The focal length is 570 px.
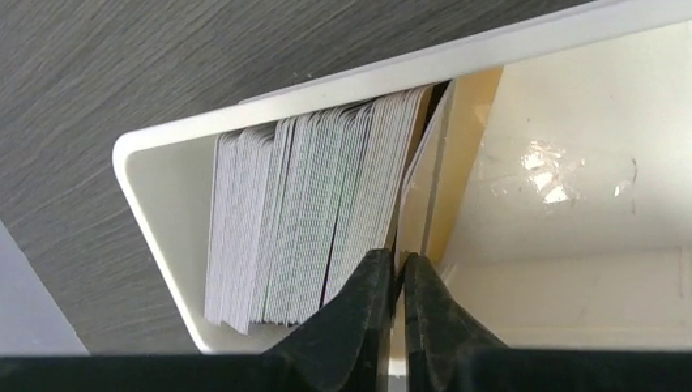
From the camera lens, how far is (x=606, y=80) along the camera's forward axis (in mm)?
169

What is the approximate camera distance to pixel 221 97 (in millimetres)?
257

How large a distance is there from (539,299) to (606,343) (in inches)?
1.33

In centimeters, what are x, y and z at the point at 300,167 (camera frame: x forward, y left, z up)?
(17.2, 1.3, 0.8)

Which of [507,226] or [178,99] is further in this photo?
[178,99]

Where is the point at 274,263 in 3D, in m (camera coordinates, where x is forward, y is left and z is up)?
(0.190, 0.023, -0.022)

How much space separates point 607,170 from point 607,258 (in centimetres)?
3.1

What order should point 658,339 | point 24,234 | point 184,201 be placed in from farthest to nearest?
point 24,234, point 184,201, point 658,339

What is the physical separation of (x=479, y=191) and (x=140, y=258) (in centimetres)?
21.6

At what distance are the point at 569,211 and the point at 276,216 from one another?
101mm

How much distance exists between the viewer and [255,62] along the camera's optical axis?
0.240 m

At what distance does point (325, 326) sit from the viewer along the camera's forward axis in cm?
9.3

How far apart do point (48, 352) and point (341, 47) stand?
36.3 centimetres

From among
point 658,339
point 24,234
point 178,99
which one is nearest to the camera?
point 658,339

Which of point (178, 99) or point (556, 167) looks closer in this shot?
point (556, 167)

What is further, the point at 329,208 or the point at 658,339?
the point at 329,208

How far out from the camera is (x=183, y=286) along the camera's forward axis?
0.711 feet

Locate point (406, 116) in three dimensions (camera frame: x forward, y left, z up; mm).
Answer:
(150, -17, 21)

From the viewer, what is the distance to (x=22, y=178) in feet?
1.200

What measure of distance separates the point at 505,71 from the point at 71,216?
0.926ft

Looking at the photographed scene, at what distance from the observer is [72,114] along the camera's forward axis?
31.5cm

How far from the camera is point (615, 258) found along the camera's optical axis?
0.186m

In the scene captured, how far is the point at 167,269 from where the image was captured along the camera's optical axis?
0.215 metres
